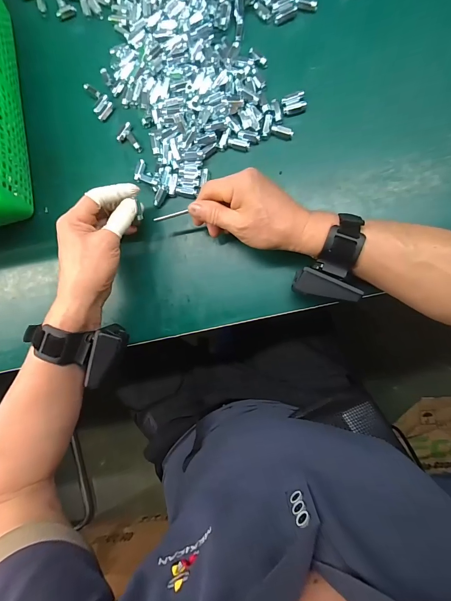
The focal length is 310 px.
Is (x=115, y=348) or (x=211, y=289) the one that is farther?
(x=211, y=289)

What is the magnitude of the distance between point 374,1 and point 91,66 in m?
0.374

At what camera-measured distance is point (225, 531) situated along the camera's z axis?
263 millimetres

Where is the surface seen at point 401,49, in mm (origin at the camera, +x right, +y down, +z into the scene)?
(211, -300, 351)

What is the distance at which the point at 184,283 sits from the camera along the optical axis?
39.6 cm

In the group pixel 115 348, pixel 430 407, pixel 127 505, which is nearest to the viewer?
pixel 115 348

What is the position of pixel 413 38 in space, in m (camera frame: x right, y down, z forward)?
(0.224, -0.313, 0.349)

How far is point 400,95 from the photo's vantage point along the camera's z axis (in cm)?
34.8

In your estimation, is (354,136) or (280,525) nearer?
(280,525)

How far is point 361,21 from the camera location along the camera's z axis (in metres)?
0.361

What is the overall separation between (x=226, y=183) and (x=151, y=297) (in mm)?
178

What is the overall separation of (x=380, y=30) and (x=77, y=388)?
555 mm

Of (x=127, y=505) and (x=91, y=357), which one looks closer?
(x=91, y=357)

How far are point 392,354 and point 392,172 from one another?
1.015 m

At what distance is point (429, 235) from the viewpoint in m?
0.294

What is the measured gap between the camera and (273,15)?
14.52 inches

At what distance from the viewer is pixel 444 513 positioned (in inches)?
8.58

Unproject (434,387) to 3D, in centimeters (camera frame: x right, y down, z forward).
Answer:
(71.9, 29.5, 108.3)

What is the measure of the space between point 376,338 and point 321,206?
103.0cm

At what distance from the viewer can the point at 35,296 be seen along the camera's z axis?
427mm

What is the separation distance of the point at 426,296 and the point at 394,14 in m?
0.346

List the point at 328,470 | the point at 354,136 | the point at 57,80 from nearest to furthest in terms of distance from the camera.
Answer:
1. the point at 328,470
2. the point at 354,136
3. the point at 57,80

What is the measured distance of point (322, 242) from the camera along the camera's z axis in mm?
309
